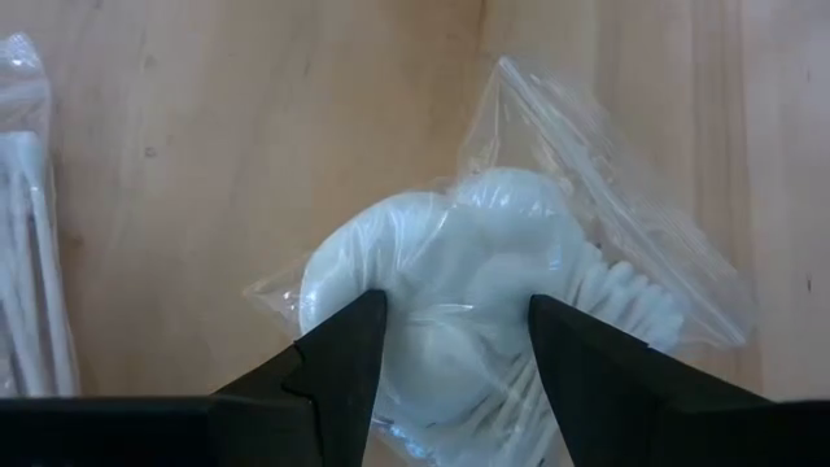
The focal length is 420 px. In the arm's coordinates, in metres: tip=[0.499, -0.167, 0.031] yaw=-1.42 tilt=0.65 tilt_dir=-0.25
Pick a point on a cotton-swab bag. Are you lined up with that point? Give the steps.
Cotton-swab bag: at (499, 305)
Going straight down, the gripper lands at: (457, 311)
Error right in the picture ~ 0.008 m
Error up in the picture ~ 0.001 m
Picture right, in the arm's axes = (cos(yaw), sin(yaw)) = (cos(-1.42), sin(-1.42)) = (0.150, -0.989)
Picture up, in the arm's axes = (-sin(yaw), cos(yaw)) = (0.989, 0.150)
Move = error right * picture right + error up * picture up = 0.008 * (0.150, -0.989) + 0.001 * (0.989, 0.150) = (0.002, -0.008) m
New position = tip + move = (0.499, -0.167) + (0.002, -0.008) = (0.501, -0.175) m
Length of the move = sqrt(0.002**2 + (-0.008)**2) = 0.008 m
Lined up (within 0.02 m)? 0.008 < 0.02, so yes
